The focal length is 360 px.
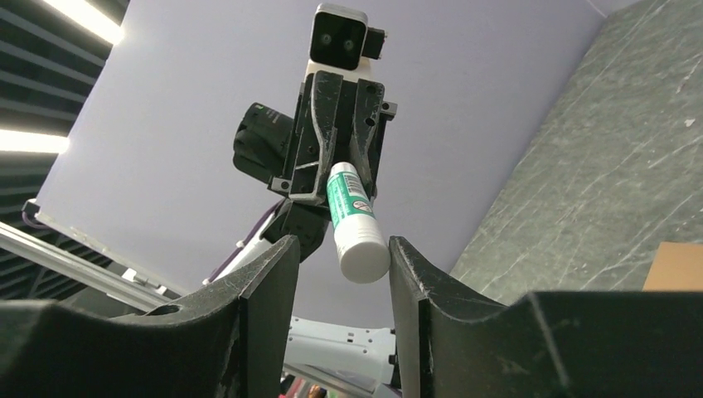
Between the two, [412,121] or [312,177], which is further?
[412,121]

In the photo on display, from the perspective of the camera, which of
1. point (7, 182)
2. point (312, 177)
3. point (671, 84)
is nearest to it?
point (312, 177)

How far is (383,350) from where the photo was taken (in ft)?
1.682

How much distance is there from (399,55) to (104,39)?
9.590 feet

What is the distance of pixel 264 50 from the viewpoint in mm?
749

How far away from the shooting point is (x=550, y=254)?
0.557 m

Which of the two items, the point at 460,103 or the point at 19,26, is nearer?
the point at 460,103

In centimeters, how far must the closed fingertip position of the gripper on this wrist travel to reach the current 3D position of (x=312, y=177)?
11.8

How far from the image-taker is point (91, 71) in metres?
2.730

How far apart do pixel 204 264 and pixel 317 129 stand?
2.279 feet

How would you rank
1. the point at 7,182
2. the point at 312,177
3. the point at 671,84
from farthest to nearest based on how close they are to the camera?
1. the point at 7,182
2. the point at 671,84
3. the point at 312,177

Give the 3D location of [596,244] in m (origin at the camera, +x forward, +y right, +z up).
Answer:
(0.487, 0.326, -0.064)

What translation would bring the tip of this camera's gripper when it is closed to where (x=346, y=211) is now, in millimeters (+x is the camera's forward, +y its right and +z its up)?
(3, 1, 13)

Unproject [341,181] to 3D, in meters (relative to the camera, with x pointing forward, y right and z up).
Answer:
(0.180, -0.008, 0.008)

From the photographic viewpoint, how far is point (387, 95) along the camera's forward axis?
76.1 cm

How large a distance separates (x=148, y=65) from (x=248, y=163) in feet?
1.824

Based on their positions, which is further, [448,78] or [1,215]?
[1,215]

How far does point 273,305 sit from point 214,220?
2.507 feet

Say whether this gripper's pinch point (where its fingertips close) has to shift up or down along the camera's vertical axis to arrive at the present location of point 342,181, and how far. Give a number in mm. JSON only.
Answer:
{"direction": "up", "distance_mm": 27}

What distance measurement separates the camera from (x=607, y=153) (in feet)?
1.820

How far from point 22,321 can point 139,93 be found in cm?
87.6

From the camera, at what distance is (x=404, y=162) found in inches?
30.88

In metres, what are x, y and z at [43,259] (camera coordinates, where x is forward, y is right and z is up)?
(0.718, -0.634, -0.126)

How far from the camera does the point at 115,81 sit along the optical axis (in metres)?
0.755

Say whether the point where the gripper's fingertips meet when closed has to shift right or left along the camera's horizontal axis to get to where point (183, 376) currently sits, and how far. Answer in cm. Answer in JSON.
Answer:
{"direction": "left", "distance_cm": 2.1}

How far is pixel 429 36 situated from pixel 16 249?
3.072ft

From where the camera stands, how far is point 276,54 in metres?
0.750
